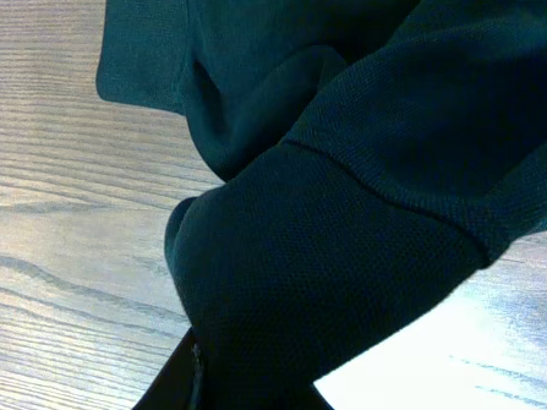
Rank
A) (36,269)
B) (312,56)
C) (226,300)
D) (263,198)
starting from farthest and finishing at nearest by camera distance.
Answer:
1. (36,269)
2. (312,56)
3. (263,198)
4. (226,300)

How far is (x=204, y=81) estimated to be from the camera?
0.811 feet

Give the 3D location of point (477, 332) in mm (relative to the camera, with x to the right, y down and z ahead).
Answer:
(116, 73, 239)

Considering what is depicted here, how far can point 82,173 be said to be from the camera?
10.66 inches

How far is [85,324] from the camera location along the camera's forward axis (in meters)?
0.286

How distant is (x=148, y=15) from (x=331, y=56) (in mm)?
118

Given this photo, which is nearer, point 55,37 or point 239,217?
point 239,217

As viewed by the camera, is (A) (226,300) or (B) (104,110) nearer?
(A) (226,300)

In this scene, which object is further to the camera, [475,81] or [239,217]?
[475,81]

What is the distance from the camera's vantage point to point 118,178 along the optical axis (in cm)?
26.6

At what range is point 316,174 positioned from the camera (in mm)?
124

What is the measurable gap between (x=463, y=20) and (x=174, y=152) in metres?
0.172

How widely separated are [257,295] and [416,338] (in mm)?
185

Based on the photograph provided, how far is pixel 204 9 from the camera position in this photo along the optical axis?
0.235 meters

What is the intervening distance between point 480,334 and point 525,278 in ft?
0.131

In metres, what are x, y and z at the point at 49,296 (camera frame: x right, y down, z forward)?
(-0.173, 0.071, 0.289)

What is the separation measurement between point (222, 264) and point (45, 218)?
237mm

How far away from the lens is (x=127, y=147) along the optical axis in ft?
0.861

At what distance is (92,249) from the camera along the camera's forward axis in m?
0.277

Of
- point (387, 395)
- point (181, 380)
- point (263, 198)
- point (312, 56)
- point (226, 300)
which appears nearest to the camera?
point (181, 380)

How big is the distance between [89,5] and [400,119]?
0.736ft

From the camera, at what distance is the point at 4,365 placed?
0.306m

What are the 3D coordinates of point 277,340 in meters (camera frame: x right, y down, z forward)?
(0.001, 0.029, 0.086)
